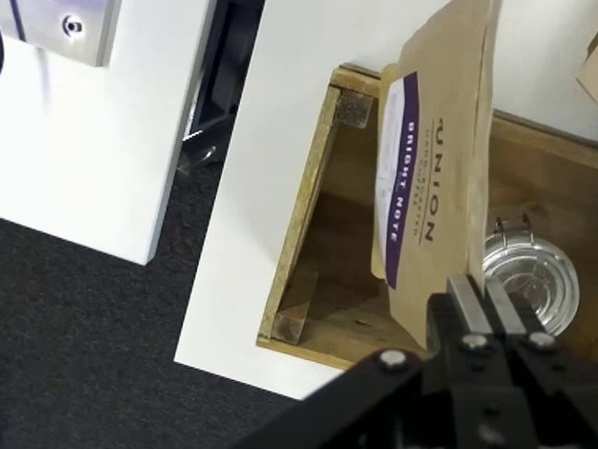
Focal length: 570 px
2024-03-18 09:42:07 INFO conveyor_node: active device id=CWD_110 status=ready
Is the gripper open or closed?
Closed, or nearly so
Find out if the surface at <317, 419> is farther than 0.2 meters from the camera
Nope.
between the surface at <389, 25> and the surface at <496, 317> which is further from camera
surface at <389, 25>
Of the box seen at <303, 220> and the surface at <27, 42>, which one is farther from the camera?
surface at <27, 42>
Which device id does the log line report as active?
The active device id is CWD_110.
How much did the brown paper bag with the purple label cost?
I can't tell its price from the photo.
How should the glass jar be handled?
Grip it gently but securely and avoid knocking it, since glass can break.
